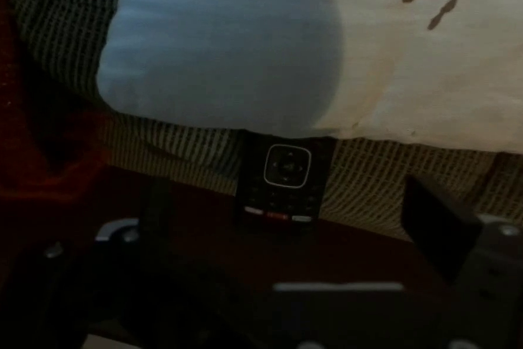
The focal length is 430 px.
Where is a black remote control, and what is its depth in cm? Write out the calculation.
Location: (285, 164)
Edges: (239, 176), (325, 183)
Apparent size = sqrt((325 - 239)^2 + (183 - 176)^2) = 86 px
Actual size ≈ 5.1 cm
Distance from the camera = focal length * actual size / apparent size = 430 * 5.1 / 86 = 25.5 cm
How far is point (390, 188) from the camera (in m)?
0.275
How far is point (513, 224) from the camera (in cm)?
11.7
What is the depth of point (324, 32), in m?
0.170
